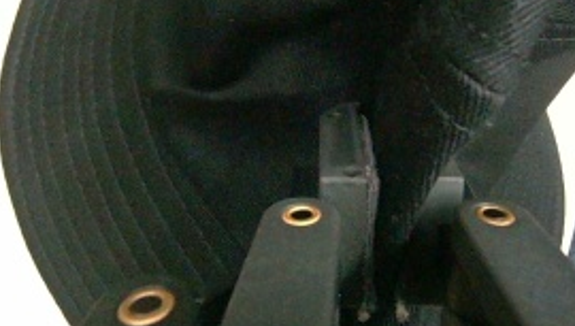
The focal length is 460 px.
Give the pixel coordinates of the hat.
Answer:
(303, 33)

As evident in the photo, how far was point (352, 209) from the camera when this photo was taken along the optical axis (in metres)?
0.082

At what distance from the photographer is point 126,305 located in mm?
62

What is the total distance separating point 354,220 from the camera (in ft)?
0.271

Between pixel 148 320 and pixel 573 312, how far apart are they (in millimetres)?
52

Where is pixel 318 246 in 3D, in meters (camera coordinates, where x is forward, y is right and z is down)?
(0.069, 0.005, 0.012)

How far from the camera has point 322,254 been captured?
67 millimetres

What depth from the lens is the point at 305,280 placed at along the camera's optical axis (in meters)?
0.063

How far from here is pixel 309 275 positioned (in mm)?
63

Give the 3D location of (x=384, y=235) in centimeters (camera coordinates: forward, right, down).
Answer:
(8.5, 1.8, 1.3)

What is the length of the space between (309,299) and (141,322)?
0.021 metres

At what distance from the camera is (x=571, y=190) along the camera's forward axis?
374 millimetres

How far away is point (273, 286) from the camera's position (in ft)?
0.203

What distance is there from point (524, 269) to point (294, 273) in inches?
1.25
